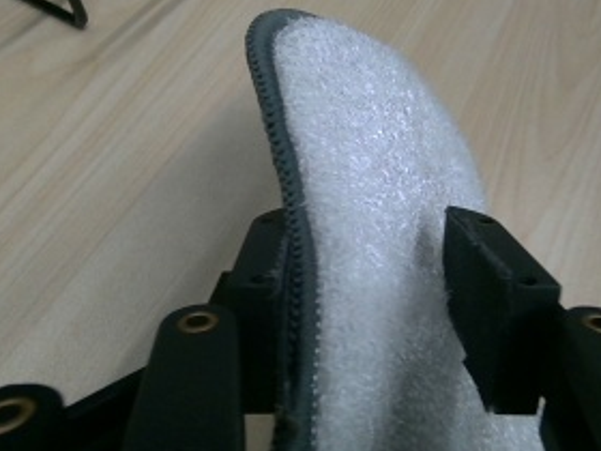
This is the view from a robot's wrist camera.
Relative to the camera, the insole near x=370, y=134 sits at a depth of 12.4 centimetres.
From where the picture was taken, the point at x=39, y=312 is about 13.5 centimetres away.
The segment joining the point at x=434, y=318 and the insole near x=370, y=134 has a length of 5.2 centimetres.
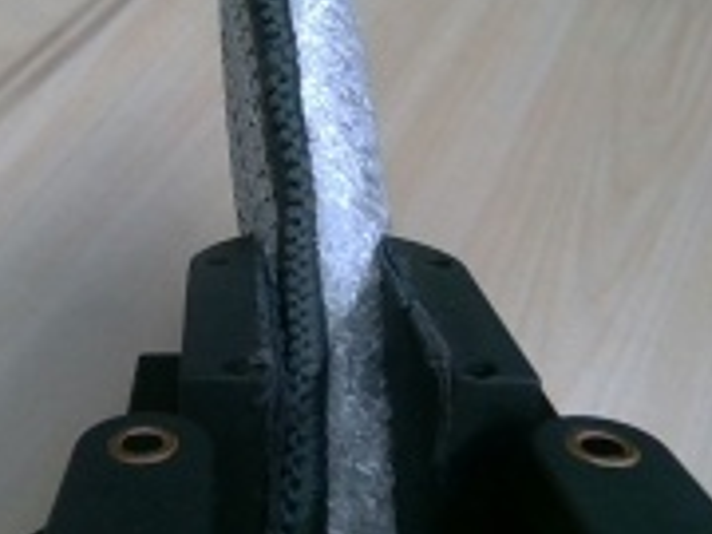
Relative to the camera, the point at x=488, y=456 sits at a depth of 8.1 centimetres.
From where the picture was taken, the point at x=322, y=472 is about 8.7 centimetres away.
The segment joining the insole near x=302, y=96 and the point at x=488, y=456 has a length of 5.4 centimetres.
